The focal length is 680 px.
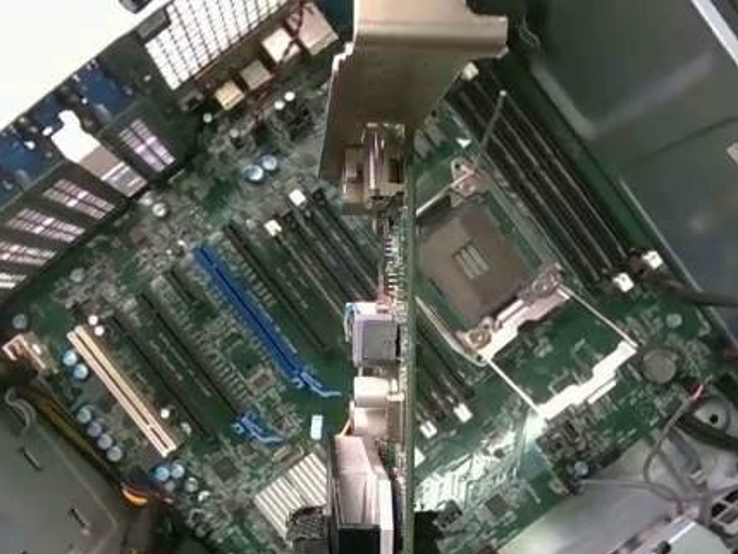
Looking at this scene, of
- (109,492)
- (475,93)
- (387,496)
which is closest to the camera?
(387,496)

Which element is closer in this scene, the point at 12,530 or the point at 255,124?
the point at 12,530

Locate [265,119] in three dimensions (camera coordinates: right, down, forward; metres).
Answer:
(-0.058, -0.087, 0.384)

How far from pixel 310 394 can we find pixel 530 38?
0.228 metres

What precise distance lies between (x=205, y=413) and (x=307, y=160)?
154 millimetres

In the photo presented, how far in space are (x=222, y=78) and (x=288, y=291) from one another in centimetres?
11.9

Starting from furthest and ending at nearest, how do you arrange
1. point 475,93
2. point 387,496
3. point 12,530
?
point 475,93
point 12,530
point 387,496

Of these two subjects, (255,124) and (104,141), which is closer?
(104,141)

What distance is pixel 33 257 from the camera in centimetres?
33.9

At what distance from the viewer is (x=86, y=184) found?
0.309 meters

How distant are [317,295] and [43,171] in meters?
0.161

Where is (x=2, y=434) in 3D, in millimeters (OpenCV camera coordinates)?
(-174, 74, 304)

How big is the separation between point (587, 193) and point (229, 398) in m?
0.233

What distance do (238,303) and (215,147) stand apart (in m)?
0.089

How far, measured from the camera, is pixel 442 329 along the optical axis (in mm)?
388

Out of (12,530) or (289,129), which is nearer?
(12,530)

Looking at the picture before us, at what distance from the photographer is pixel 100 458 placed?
36.3 centimetres

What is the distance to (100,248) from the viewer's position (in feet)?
1.227

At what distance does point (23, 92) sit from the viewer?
0.228m

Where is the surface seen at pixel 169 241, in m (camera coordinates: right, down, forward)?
(-0.112, -0.020, 0.377)

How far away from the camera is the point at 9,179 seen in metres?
0.265

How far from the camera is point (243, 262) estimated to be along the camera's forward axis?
14.88 inches

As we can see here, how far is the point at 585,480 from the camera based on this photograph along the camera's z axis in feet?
1.226
